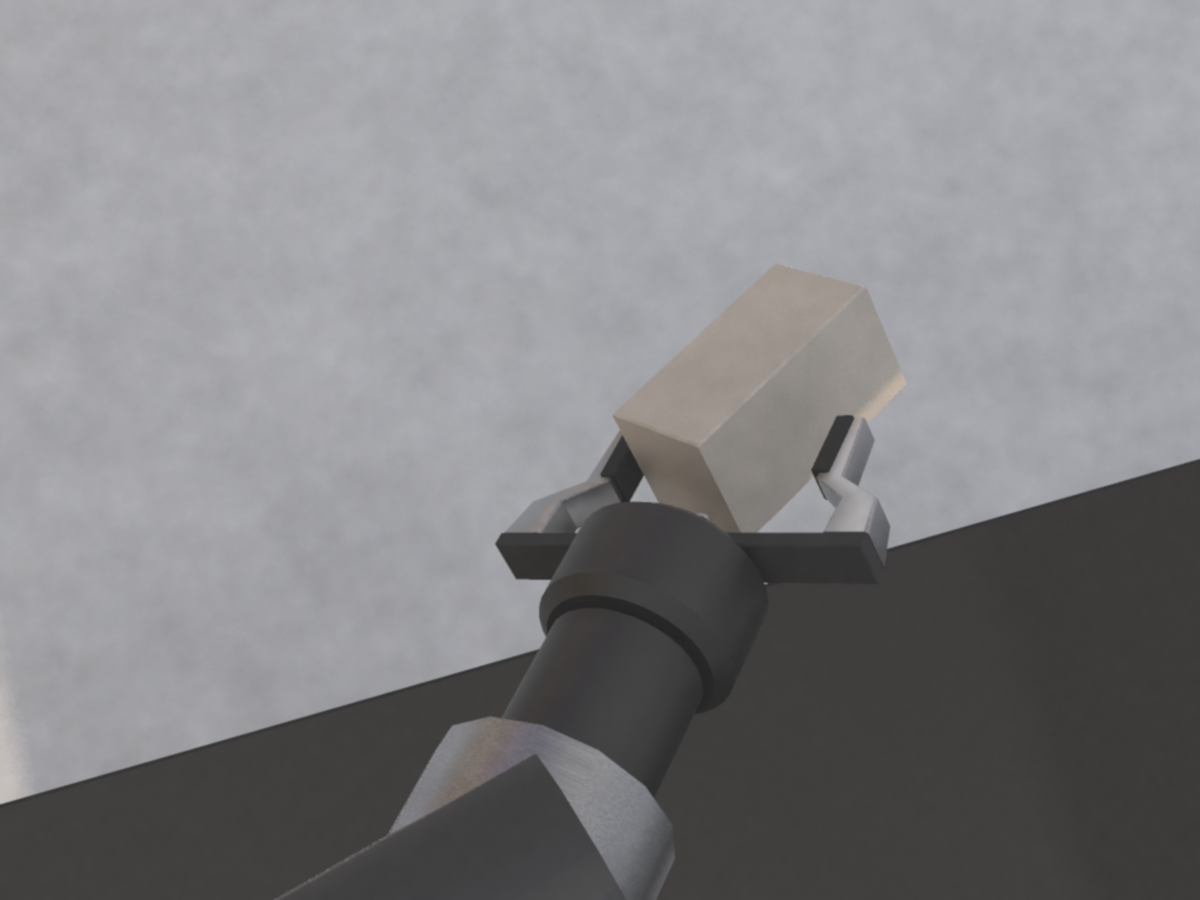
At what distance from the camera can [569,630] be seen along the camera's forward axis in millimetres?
612

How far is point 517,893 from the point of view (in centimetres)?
51.6

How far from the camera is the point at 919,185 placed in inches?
60.84

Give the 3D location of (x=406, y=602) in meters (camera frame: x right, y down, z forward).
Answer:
(-0.134, 0.106, 1.446)

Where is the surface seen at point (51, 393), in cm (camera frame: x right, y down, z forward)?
(-39.5, -4.1, 150.0)

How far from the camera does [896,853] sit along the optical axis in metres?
0.774

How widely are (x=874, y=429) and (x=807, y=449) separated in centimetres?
80.3

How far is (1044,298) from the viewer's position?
1515mm

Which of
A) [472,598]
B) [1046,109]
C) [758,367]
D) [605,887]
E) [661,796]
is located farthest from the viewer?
[1046,109]

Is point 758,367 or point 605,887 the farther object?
point 758,367

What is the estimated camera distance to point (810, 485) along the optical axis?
1.470m

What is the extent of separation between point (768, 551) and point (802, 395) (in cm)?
7.2

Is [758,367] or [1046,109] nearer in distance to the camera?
[758,367]

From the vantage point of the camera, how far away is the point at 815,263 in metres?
1.526

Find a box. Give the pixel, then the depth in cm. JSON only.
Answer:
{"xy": [760, 397], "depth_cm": 67.1}

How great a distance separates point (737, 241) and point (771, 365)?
2.844 ft

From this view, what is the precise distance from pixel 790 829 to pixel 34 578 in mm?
824

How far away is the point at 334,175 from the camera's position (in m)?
1.554
